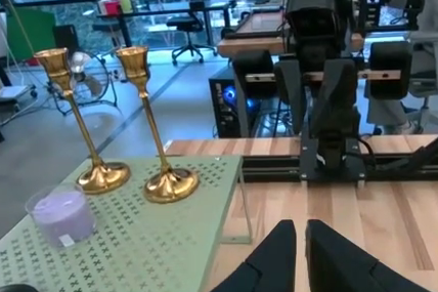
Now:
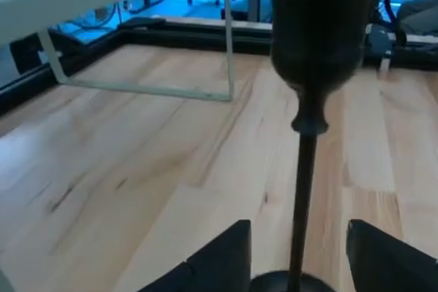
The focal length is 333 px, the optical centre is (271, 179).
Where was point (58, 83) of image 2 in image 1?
hidden
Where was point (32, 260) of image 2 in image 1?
out of view
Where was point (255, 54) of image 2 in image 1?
[259, 182]
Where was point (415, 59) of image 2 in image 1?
[384, 176]
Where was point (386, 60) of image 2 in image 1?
[361, 181]
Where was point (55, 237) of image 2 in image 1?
out of view
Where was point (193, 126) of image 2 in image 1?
hidden
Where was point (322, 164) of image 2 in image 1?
out of view
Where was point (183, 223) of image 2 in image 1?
out of view
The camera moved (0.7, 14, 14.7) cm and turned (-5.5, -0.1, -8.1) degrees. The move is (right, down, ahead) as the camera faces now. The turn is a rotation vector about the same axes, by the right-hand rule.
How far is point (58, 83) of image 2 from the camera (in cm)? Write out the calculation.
In image 1: hidden, so can't triangulate
Depth by eye: about 43.1 cm
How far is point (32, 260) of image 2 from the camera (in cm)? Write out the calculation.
In image 1: out of view, so can't triangulate
Depth by eye: about 21.4 cm
